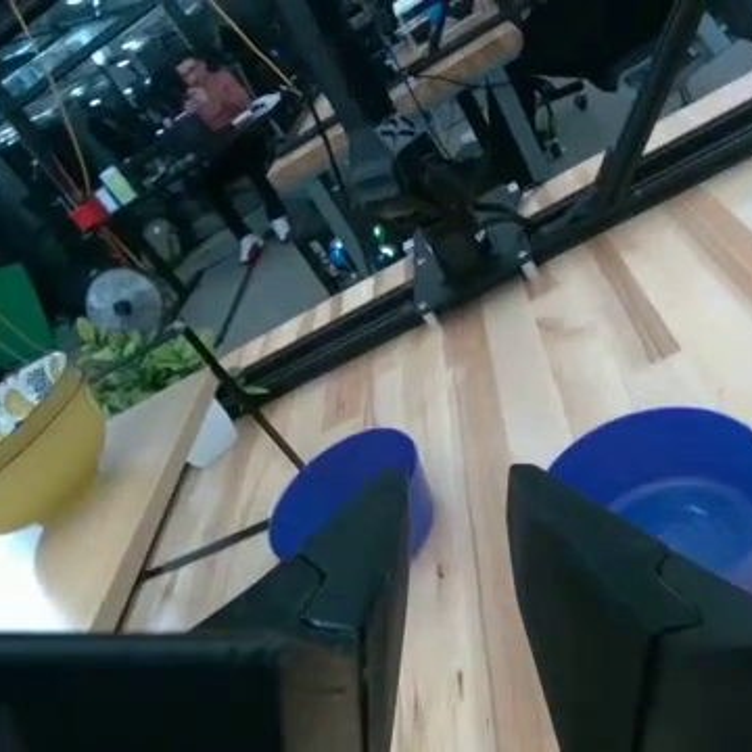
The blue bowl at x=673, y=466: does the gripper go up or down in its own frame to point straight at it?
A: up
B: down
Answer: B
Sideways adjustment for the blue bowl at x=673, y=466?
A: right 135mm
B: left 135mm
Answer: A
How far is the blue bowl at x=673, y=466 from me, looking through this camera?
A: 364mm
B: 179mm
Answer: A
